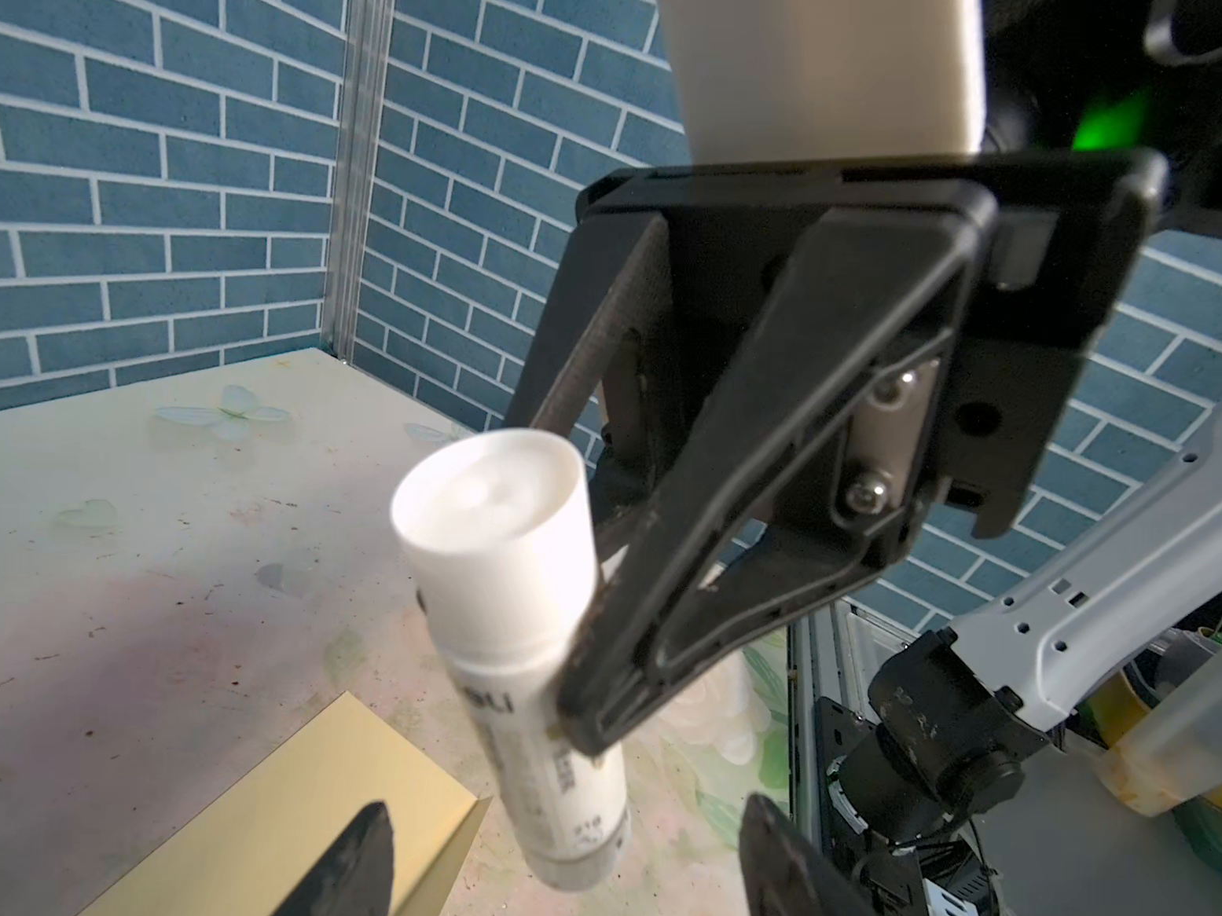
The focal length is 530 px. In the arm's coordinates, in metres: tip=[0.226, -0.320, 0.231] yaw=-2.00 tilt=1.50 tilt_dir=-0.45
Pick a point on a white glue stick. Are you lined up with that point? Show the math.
White glue stick: pixel (507, 588)
Spot straight below the gripper: (558, 822)
Error right in the image ≈ -0.023 m
Error up in the image ≈ -0.006 m (measured parallel to the ground, though from here the point appears above the landing spot)
Image right, in the arm's axes = (cos(yaw), sin(yaw)) = (cos(-2.00), sin(-2.00)) = (-0.416, -0.909)
Image up, in the arm's axes = (-sin(yaw), cos(yaw)) = (0.909, -0.416)
Move = error right × image right + error up × image up = -0.023 × (-0.416, -0.909) + (-0.006) × (0.909, -0.416) = (0.004, 0.023) m
Target = tip + move = (0.226, -0.320) + (0.004, 0.023) = (0.230, -0.297) m
Distance to move = √(0.004² + 0.023²) = 0.023 m
Lined up (within 0.02 m)? 0.023 ≥ 0.02, so no
